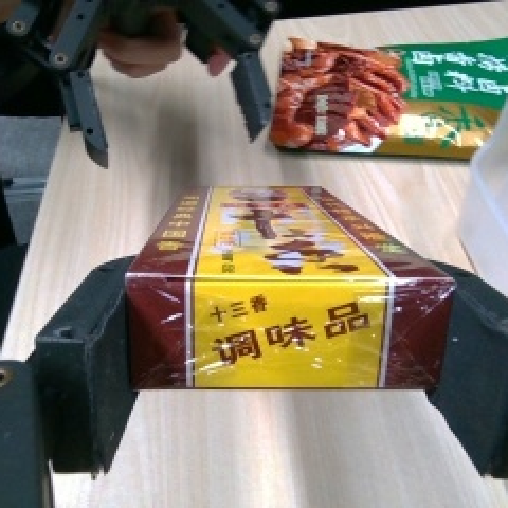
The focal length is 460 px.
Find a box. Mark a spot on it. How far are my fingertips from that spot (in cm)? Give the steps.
Where the fingertips would meet: pixel (268, 280), depth ≈ 11.2 cm
Box: pixel (284, 299), depth ≈ 8.1 cm
Ahead = object depth - fingertip depth = 8.1 - 11.2 = -3.1 cm
Right of the fingertips ≈ 0.0 cm
Down from the fingertips ≈ 0.1 cm
Distance = √(ahead² + right² + down²) = √((-3.1)² + 0.0² + 0.1²) = 3.1 cm
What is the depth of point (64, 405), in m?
0.068
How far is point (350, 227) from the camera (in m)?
0.138
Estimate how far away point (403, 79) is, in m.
0.361
